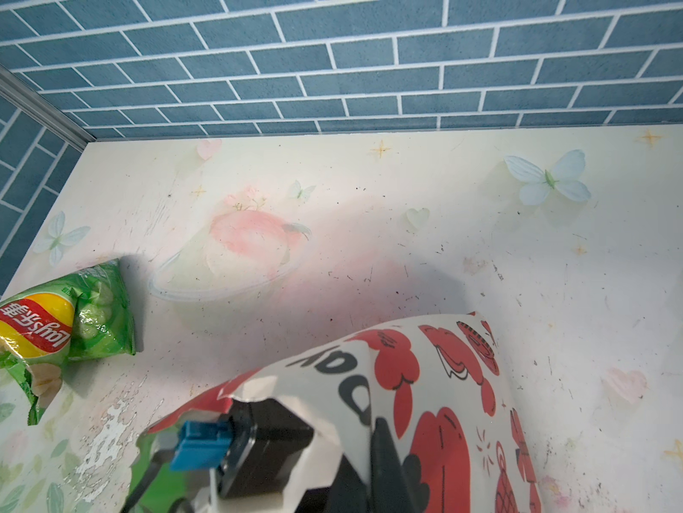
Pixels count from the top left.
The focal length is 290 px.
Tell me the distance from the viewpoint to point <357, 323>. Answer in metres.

0.370

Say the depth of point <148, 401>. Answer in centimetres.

40.4

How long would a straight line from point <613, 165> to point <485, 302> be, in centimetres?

25.9

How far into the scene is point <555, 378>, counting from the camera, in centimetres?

29.3

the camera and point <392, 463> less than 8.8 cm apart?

yes

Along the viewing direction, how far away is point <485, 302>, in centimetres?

34.1

